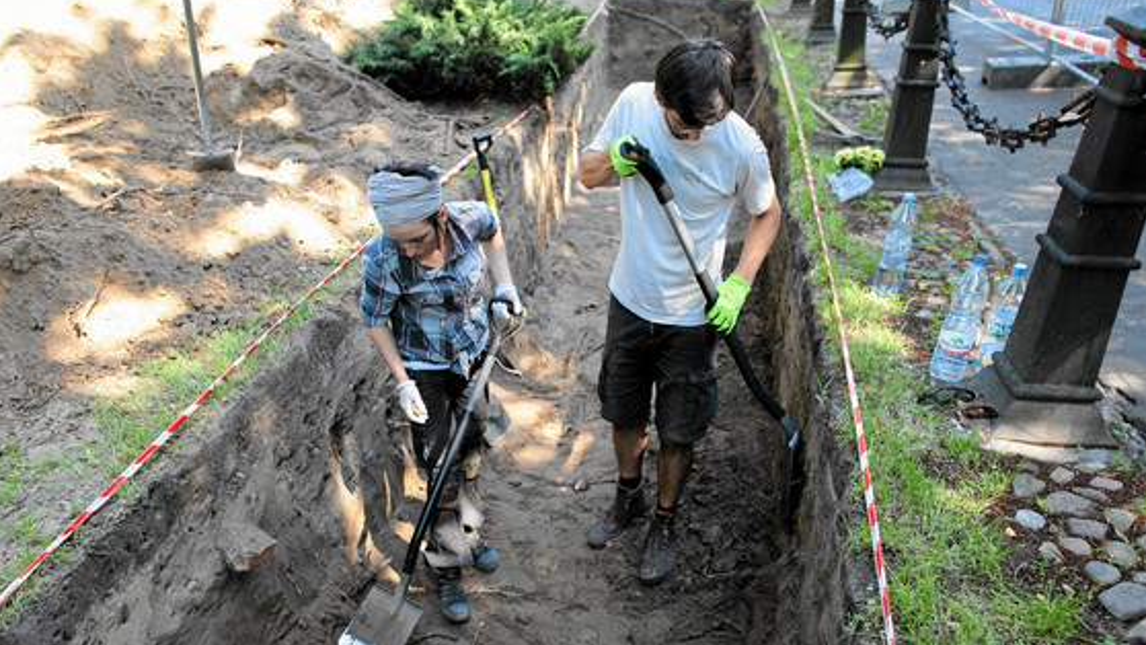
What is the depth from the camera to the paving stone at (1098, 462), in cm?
316.4
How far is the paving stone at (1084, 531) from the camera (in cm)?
284.8
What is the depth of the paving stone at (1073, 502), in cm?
296.1
